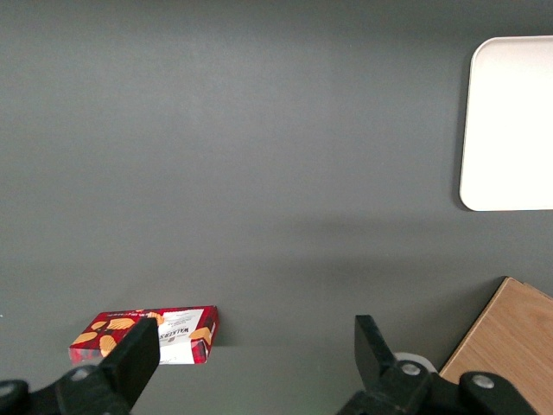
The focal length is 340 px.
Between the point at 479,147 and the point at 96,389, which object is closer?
the point at 96,389

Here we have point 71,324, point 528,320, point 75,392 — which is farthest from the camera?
point 71,324

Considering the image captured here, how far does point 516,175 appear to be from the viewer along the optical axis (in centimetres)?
54.2

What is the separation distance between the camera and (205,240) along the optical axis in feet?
1.892

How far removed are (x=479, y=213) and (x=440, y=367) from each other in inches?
11.87

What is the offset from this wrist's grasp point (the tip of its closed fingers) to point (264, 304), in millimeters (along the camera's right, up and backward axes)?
(-14, -114, -439)

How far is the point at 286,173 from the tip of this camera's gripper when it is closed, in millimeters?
404

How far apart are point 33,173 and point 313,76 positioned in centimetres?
48.5

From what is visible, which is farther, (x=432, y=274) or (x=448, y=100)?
(x=432, y=274)

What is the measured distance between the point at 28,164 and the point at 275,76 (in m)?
0.431

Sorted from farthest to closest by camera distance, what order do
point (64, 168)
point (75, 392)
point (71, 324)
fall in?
point (71, 324)
point (64, 168)
point (75, 392)

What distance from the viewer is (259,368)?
0.633 meters

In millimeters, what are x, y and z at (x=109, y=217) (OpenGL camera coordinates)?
(-290, -9, -569)

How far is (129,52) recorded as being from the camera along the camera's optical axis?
511mm

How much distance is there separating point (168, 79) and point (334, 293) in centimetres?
44.9

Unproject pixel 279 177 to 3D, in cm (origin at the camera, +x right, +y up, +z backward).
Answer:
(0.1, 5.6, -55.1)

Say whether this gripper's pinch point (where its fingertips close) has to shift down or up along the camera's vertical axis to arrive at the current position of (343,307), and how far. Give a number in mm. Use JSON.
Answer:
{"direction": "down", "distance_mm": 119}

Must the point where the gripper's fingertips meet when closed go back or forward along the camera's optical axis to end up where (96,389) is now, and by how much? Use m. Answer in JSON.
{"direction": "back", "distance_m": 0.068}

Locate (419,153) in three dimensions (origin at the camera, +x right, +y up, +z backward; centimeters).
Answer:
(22.7, 9.5, -54.0)

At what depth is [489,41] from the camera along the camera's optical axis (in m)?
0.498

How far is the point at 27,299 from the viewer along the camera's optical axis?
1.986 feet

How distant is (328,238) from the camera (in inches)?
22.58

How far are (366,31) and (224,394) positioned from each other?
0.685 meters

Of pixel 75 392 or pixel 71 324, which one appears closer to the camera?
pixel 75 392

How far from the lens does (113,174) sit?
553mm

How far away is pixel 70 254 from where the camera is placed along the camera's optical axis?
585mm

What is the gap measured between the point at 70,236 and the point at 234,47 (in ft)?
1.381
